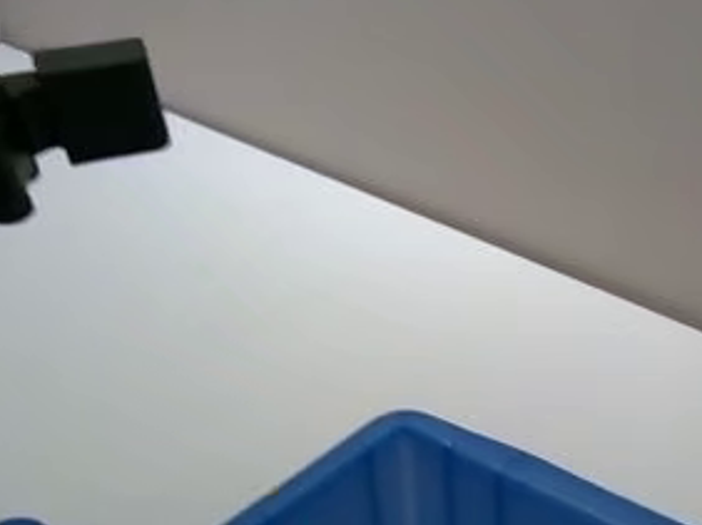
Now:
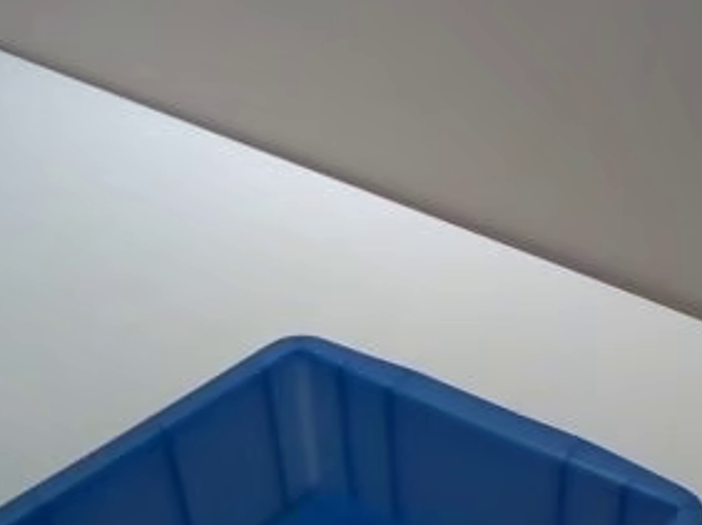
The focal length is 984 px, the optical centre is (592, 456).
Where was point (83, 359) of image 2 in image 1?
[177, 413]
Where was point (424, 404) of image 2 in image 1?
[537, 491]
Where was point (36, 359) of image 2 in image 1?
[130, 412]
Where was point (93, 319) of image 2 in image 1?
[186, 369]
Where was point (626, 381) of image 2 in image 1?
out of view
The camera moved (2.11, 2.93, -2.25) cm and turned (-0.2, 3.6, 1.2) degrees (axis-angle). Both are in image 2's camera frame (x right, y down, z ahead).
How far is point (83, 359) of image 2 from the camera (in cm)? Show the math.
Same point in image 1: (177, 413)
Lens distortion: small
Without the rotation = (177, 413) rotated by (0.2, -3.6, -1.2) degrees = (101, 418)
Disparity in y = 418 - 359 = 59 px
Pixels from centre = 418 - 456 = -38 px
Depth = (focal length * move down - pixels from centre * move ahead) / disparity = (984 * 2.93 - (-38) * (-2.25)) / 59 = (2883.12 - 85.5) / 59 = 2797.62 / 59 = 47.4 cm
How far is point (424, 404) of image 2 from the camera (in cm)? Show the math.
Same point in image 1: (537, 491)
Lens distortion: small
Without the rotation = (537, 491) rotated by (0.2, -3.6, -1.2) degrees = (475, 490)
Disparity in y = 490 - 404 = 86 px
Pixels from centre = 490 - 456 = 34 px
Depth = (focal length * move down - pixels from centre * move ahead) / disparity = (984 * 2.93 - 34 * (-2.25)) / 86 = (2883.12 - (-76.5)) / 86 = 2959.62 / 86 = 34.4 cm
